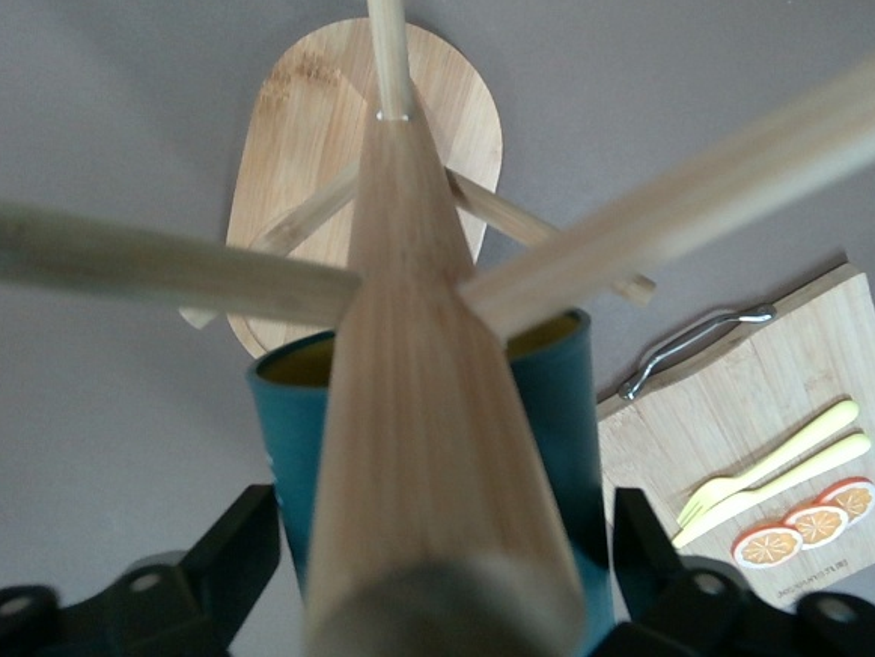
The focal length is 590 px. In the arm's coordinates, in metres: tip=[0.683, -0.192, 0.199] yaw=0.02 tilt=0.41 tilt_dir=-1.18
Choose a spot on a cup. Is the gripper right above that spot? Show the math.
Cup: at (557, 431)
Going straight down, the gripper lands at: (407, 254)
Offset right in the image ≈ 0.022 m
Offset up in the image ≈ 0.054 m (measured parallel to the ground, though from here the point appears below the landing spot)
Image right, in the arm's axes = (cos(yaw), sin(yaw)) = (cos(0.02), sin(0.02)) = (1.000, 0.020)
Image up, in the arm's axes = (-sin(yaw), cos(yaw)) = (-0.020, 1.000)
Move = offset right × image right + offset up × image up = 0.022 × (1.000, 0.020) + 0.054 × (-0.020, 1.000) = (0.021, 0.054) m
Target = tip + move = (0.683, -0.192) + (0.021, 0.054) = (0.704, -0.138) m
Length of the move = √(0.021² + 0.054²) = 0.058 m
Lined up (within 0.02 m)? 0.058 ≥ 0.02, so no
